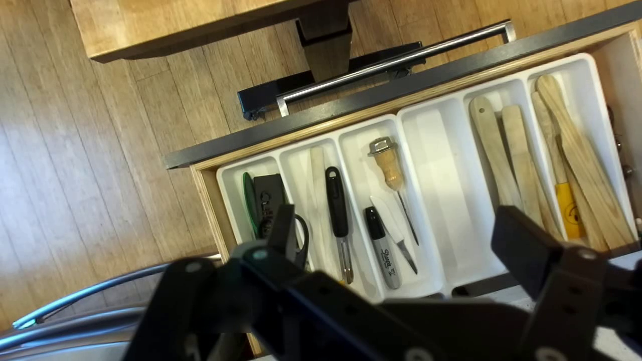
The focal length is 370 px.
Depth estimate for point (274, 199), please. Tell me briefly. Somewhere near 58.3 centimetres.
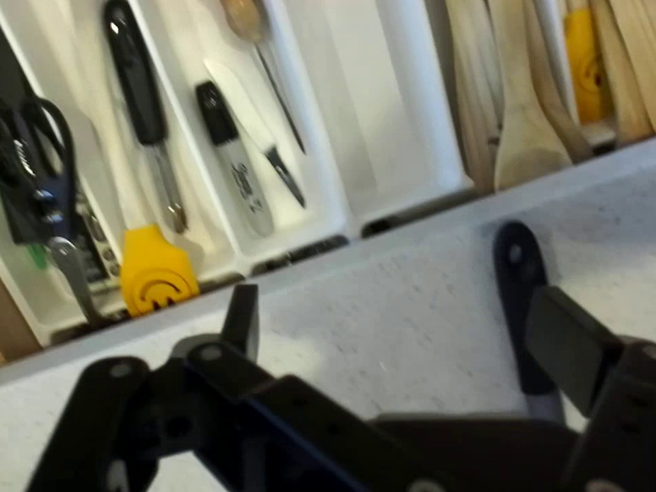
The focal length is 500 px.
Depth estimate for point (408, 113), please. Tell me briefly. Somewhere near 42.3 centimetres.
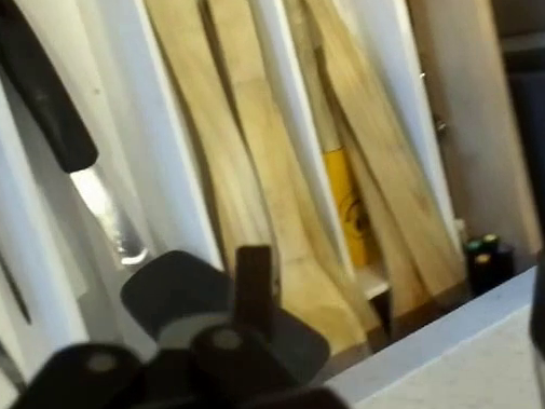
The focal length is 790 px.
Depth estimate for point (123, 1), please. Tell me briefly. Somewhere near 47.4 centimetres.
